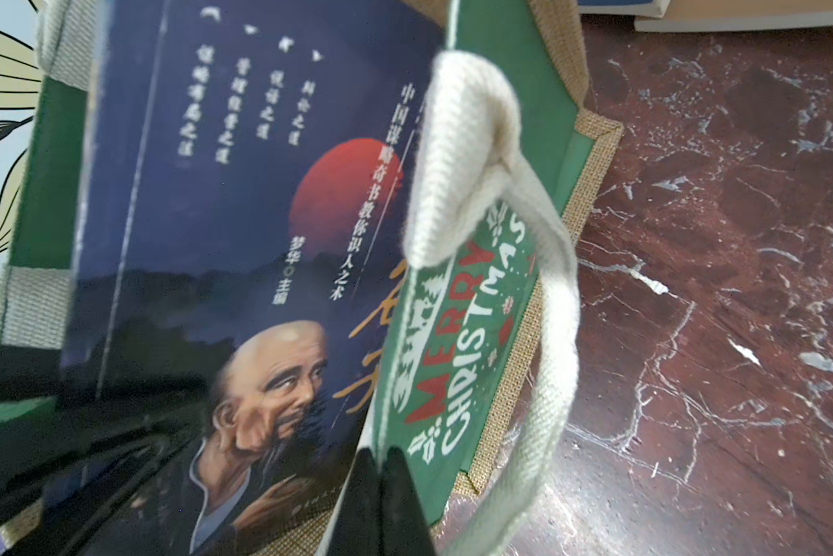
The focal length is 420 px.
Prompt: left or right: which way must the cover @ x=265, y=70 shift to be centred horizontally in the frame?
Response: Right.

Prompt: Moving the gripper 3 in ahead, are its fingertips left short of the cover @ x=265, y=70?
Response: No.

